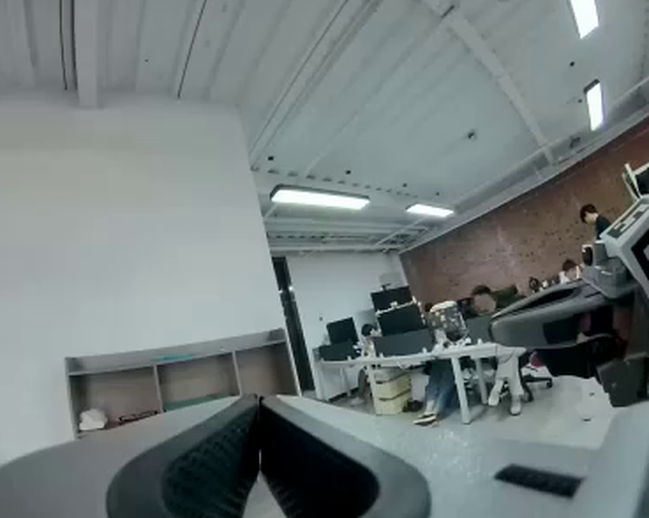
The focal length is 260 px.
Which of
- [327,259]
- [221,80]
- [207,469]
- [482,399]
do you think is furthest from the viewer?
[327,259]

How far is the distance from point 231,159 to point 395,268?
5081 millimetres

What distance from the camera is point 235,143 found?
1522 mm

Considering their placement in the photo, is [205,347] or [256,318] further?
[256,318]

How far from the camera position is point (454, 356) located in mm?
2485

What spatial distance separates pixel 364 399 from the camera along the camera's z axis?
12.629 ft

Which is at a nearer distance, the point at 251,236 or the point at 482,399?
the point at 251,236

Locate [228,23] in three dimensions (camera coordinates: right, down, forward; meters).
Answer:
(-0.432, -1.288, 1.110)

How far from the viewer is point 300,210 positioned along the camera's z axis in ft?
11.45

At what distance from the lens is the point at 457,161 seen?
341.2 cm

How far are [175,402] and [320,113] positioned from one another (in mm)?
2182

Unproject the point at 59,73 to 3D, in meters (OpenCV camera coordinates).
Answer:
(-1.391, -1.110, 0.841)

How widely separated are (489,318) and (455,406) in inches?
51.47

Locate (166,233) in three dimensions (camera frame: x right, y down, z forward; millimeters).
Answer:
(-711, -125, 1067)

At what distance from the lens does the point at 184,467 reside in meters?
0.06

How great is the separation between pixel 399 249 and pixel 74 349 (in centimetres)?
596.3

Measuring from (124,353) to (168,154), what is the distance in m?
1.04

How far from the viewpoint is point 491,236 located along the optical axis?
4.96 meters

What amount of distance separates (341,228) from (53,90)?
3716mm

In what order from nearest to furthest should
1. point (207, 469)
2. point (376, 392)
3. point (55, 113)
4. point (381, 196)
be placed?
point (207, 469) < point (55, 113) < point (376, 392) < point (381, 196)

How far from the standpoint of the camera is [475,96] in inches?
88.44

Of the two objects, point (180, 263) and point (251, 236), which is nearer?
point (180, 263)

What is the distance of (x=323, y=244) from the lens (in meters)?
4.61
